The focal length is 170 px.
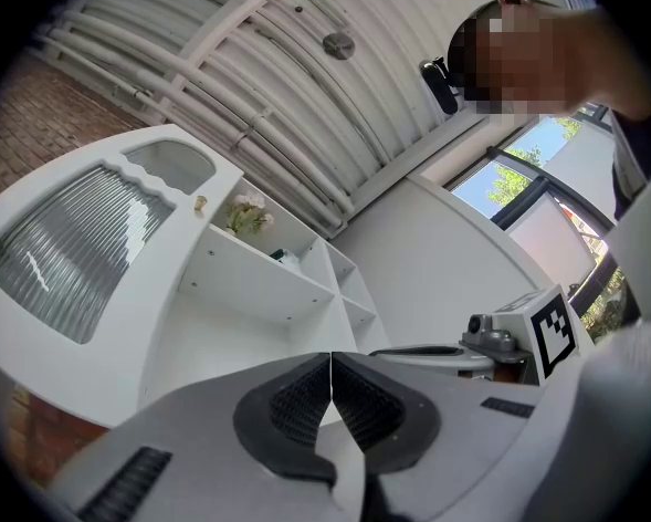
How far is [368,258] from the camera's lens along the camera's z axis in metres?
1.330

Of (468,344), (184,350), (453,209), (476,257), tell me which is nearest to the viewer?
(468,344)

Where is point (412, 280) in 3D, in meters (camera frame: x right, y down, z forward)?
(0.564, 0.123, 0.999)

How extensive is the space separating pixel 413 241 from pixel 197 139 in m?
1.302

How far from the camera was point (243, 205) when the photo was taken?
19.74 inches

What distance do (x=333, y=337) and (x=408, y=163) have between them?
1.676 m

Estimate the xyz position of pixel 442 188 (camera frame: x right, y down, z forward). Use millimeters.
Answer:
(944, -595, 1129)

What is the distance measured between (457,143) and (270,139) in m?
1.666

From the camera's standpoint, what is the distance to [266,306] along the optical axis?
0.505 m

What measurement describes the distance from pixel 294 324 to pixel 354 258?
960 millimetres

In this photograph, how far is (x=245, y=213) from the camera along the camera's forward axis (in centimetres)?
49.1

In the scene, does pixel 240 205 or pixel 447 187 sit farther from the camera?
pixel 447 187

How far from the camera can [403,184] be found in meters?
1.448

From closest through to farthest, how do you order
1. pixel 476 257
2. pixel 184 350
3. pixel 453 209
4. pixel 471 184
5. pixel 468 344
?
pixel 468 344 → pixel 184 350 → pixel 476 257 → pixel 453 209 → pixel 471 184

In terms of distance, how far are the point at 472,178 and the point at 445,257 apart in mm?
1147

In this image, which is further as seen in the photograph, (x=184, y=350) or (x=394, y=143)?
(x=394, y=143)

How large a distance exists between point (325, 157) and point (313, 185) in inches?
18.08

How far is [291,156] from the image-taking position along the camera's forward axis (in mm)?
1042

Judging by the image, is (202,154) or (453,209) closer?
(202,154)

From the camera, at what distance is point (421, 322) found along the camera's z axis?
0.842 meters

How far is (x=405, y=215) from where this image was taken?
50.57 inches

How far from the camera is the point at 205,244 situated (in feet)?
1.032

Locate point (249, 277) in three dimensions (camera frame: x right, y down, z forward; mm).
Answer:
(-195, 40, 405)
